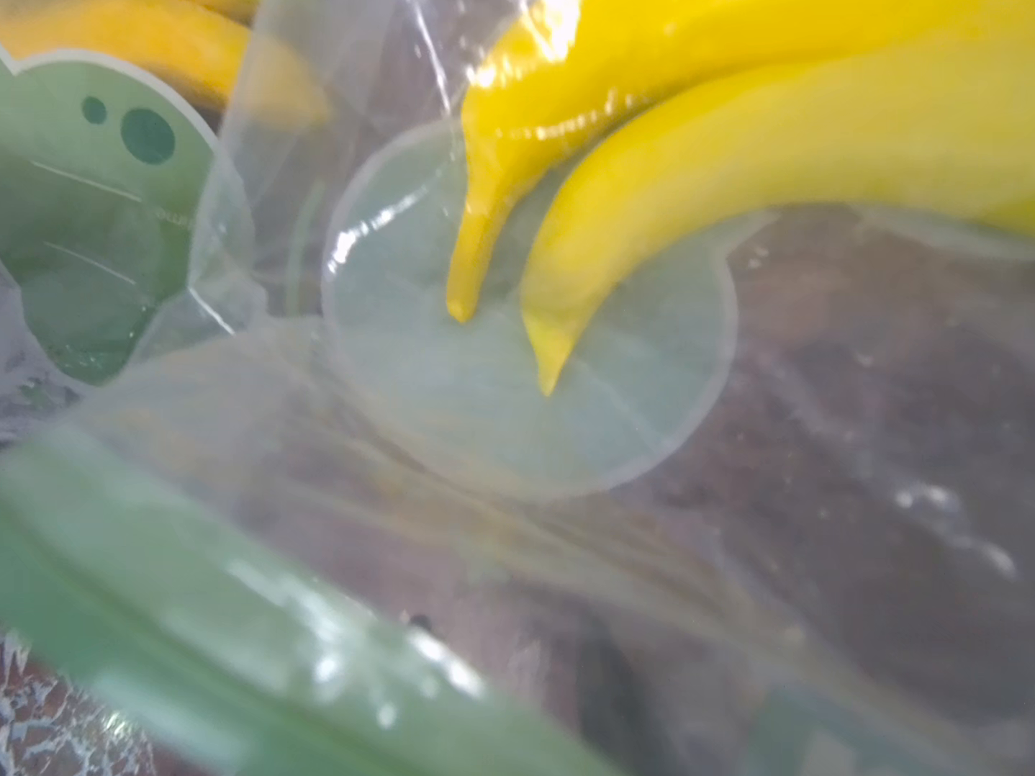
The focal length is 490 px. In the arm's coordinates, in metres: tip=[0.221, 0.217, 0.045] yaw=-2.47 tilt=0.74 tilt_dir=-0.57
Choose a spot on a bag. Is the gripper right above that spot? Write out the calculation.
Bag: at (769, 513)
Spot straight below the gripper: (544, 595)
Offset right in the image ≈ 0.057 m
Offset up in the image ≈ 0.021 m
Image right, in the arm's axes = (cos(yaw), sin(yaw)) = (cos(-2.47), sin(-2.47)) = (-0.783, -0.622)
Image up, in the arm's axes = (-sin(yaw), cos(yaw)) = (0.622, -0.783)
Move = offset right × image right + offset up × image up = 0.057 × (-0.783, -0.622) + 0.021 × (0.622, -0.783) = (-0.032, -0.052) m
Target = tip + move = (0.221, 0.217) + (-0.032, -0.052) = (0.189, 0.165) m
Length of the move = √((-0.032)² + (-0.052)²) = 0.061 m
Lined up (within 0.02 m)? 0.061 ≥ 0.02, so no
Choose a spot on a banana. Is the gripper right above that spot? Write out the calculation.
Banana: at (707, 1)
Spot straight below the gripper: (544, 595)
Offset right in the image ≈ 0.047 m
Offset up in the image ≈ 0.125 m
Image right, in the arm's axes = (cos(yaw), sin(yaw)) = (cos(-2.47), sin(-2.47)) = (-0.783, -0.622)
Image up, in the arm's axes = (-sin(yaw), cos(yaw)) = (0.622, -0.783)
Move = offset right × image right + offset up × image up = 0.047 × (-0.783, -0.622) + 0.125 × (0.622, -0.783) = (0.041, -0.127) m
Target = tip + move = (0.221, 0.217) + (0.041, -0.127) = (0.262, 0.090) m
Length of the move = √(0.041² + (-0.127)²) = 0.133 m
Lined up (within 0.02 m)? 0.133 ≥ 0.02, so no
